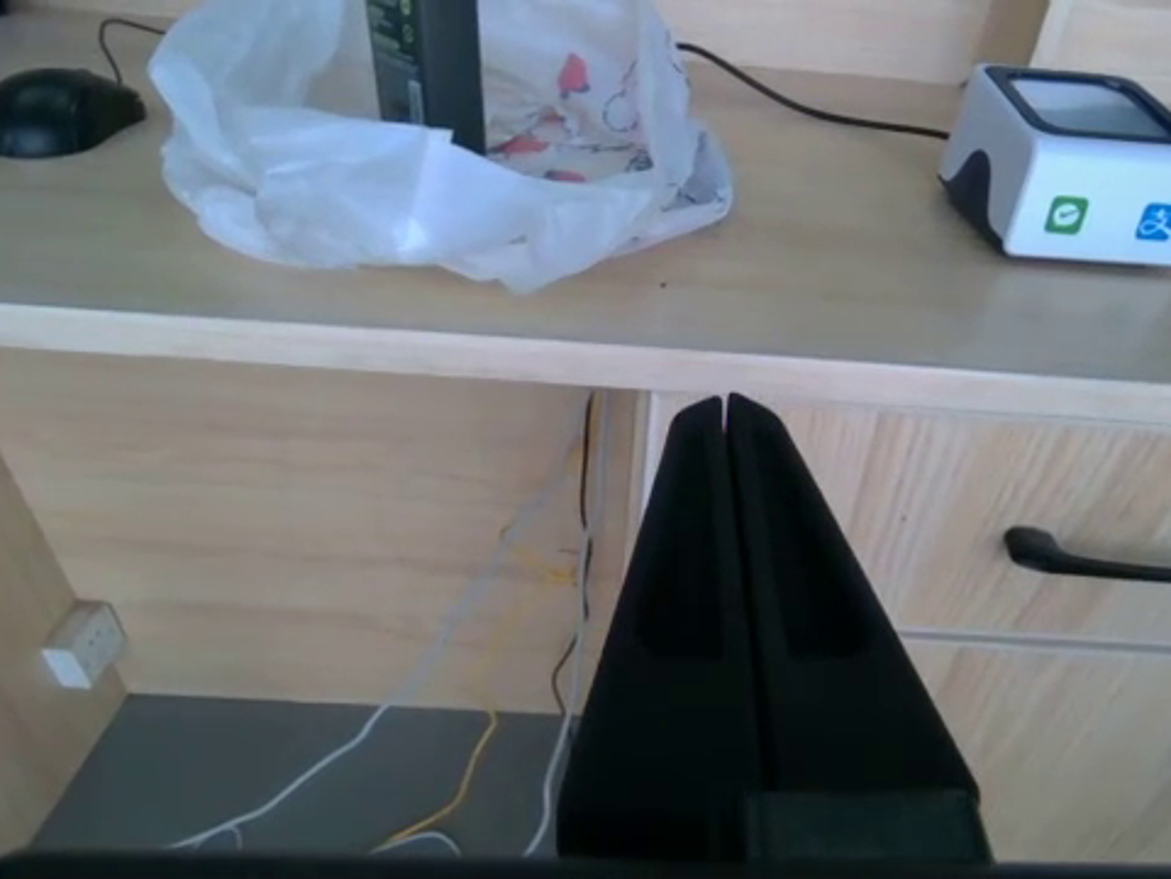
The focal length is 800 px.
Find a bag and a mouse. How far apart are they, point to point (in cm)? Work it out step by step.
Bag: at (323, 186), depth: about 25.4 cm
Mouse: at (59, 111), depth: about 41.7 cm
Difference in the image plane: about 22.7 cm
Depth difference = 41.7 - 25.4 = 16.3 cm
Distance = sqrt(difference in the image plane^2 + depth difference^2) = sqrt(22.7^2 + 16.3^2) = 27.9 cm
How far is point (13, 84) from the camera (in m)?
0.419
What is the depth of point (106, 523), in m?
1.022
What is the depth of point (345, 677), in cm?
118.7
